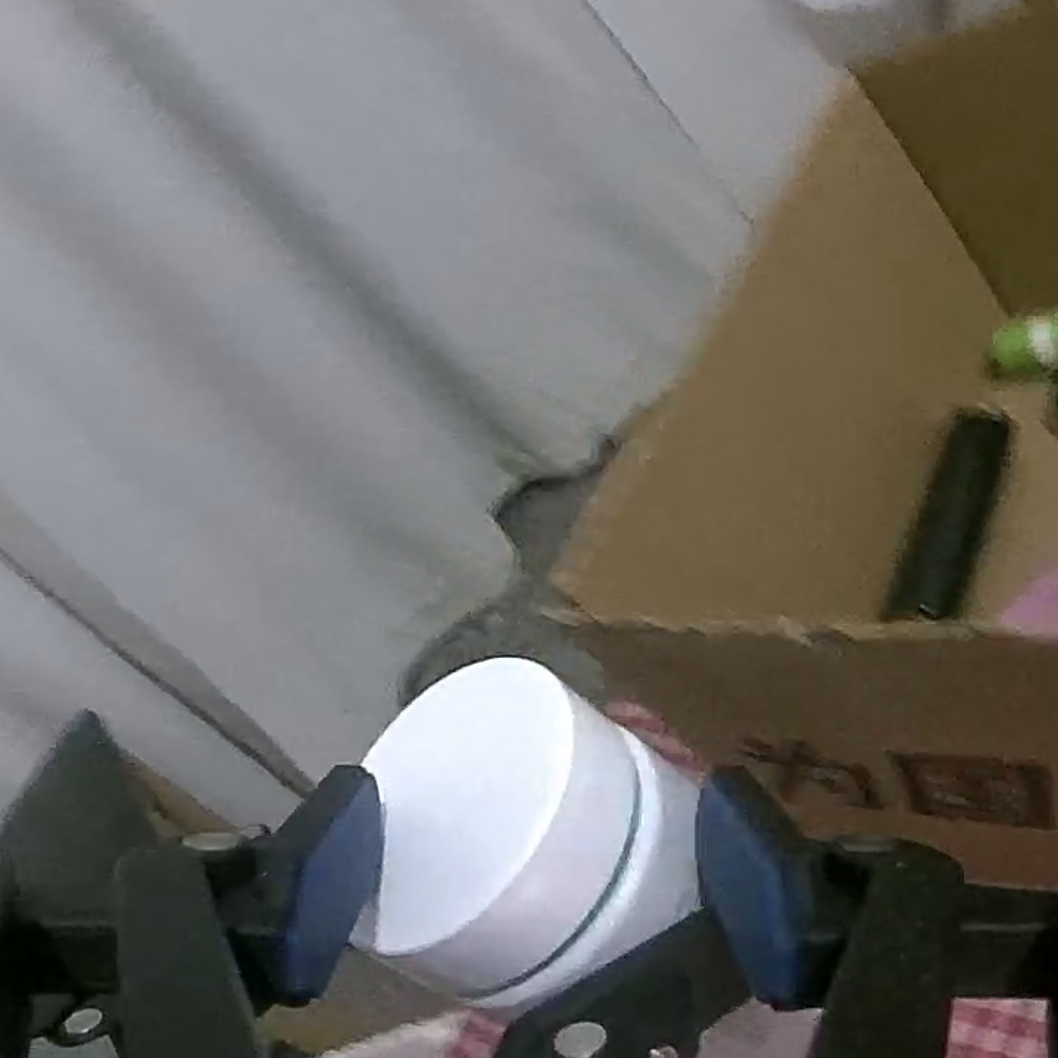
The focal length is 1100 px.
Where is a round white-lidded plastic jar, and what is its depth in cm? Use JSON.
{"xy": [537, 833], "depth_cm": 12.1}
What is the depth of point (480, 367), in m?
1.368
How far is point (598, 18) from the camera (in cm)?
143.9
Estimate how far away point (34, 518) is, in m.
1.015
